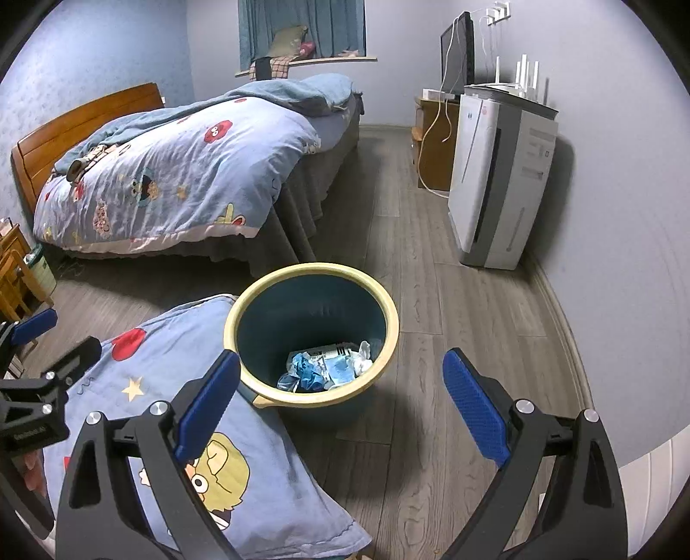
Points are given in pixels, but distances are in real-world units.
(1) Can you measure the point at (269, 369) to the point at (119, 298)?
Solution: 32 inches or so.
(2) How far is it from the point at (463, 327) over to the point at (442, 94)?
Solution: That's roughly 43 inches.
(3) Can you measure the point at (376, 376) to the point at (212, 139)?
Solution: Straight line: 23 inches.
(4) Estimate how far from the lens the point at (463, 327) is.
Solution: 26 inches or so.
(5) What is the distance between the camera and the point at (376, 376)?
Solution: About 12 inches.
(6) At what distance from the camera does the point at (269, 369) appear?
Solution: 19 inches, roughly.
